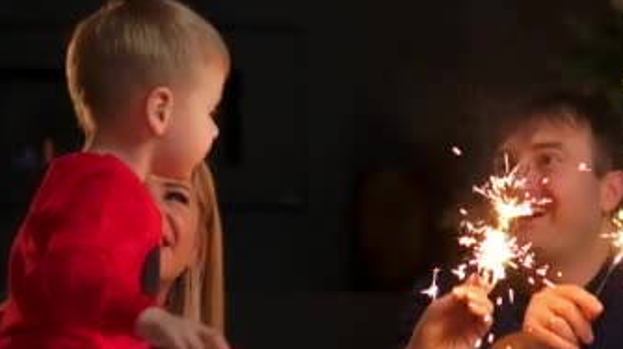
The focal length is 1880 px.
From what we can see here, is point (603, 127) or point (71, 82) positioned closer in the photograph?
point (71, 82)

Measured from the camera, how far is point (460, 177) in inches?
150

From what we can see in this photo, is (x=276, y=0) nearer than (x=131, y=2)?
No

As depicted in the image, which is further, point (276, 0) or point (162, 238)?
point (276, 0)

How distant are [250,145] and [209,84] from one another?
1.94 m

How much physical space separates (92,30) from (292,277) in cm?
200

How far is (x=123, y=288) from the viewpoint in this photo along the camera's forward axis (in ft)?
5.37

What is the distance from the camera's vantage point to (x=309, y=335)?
11.5 feet

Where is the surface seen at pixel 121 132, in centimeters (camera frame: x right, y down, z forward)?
(-18, -4, 177)

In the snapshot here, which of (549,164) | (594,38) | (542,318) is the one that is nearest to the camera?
(542,318)

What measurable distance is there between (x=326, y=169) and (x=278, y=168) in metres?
0.10

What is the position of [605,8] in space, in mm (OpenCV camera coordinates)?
(613, -347, 3909)

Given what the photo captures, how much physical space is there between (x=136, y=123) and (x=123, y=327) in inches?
8.8

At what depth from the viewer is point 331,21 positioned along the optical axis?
379 cm

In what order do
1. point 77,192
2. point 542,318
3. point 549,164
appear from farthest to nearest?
1. point 549,164
2. point 542,318
3. point 77,192

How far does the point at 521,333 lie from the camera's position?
224 cm

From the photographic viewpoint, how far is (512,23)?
3.93m

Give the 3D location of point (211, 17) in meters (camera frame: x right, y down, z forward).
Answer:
(-0.20, -0.31, 3.73)

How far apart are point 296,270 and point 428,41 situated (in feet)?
1.86

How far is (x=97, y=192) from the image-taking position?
5.55 ft

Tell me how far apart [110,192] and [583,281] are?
0.95 metres

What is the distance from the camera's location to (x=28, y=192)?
3.70 m

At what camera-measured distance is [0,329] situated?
1.83 meters
